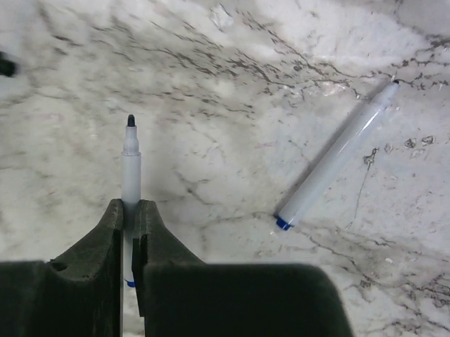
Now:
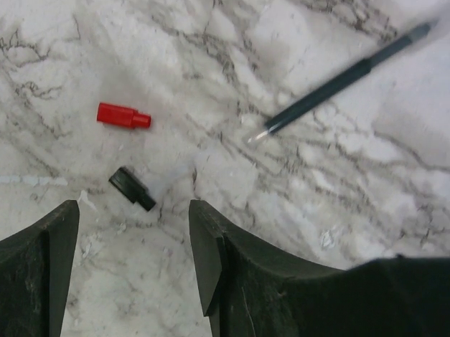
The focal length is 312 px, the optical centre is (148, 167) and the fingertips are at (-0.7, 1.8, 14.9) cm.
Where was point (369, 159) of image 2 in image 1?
out of view
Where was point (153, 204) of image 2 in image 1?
[13, 67]
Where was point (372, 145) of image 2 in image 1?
out of view
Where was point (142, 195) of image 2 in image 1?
out of view
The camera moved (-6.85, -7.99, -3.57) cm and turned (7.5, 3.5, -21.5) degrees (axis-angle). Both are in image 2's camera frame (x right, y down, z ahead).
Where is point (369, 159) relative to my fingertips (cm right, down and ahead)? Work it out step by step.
In image 1: out of view, so can't triangulate
Estimated depth ≈ 18.4 cm
Right of the camera ≈ 13.2 cm
Down from the camera ≈ -0.5 cm
From the fingertips = (right, down, depth) − fingertips = (13.2, -0.5, 18.4) − (-0.7, 1.8, 14.9) = (13.9, -2.3, 3.5) cm
If I closed now, would that point be between the fingertips? no
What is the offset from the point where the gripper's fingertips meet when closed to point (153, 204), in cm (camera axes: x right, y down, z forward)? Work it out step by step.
In image 1: (13, 67)
Lens distortion: small
Without the rotation = (13, 67) rotated by (-7.5, -3.5, 21.5) degrees = (35, 63)
Shift in y = 63 − 204 = -141 px
Pixels from centre = 63 − 167 = -104 px
Depth = (focal length × move down − pixels from centre × move ahead) / shift = (312 × (-7.99) − (-104) × (-3.57)) / (-141) = (-2492.88 − 371.28) / (-141) = -2864.16 / (-141) = 20.3 cm
Right of the camera = (x − centre x) × depth / focal length = (153 − 148) × 20.3 / 312 = 0.3 cm
Down from the camera = (y − centre y) × depth / focal length = (204 − 167) × 20.3 / 312 = 2.4 cm
From the fingertips = (right, down, depth) − fingertips = (0.3, 2.4, 20.3) − (-0.7, 1.8, 14.9) = (1.0, 0.6, 5.4) cm
If I closed now, would that point be between the fingertips? no
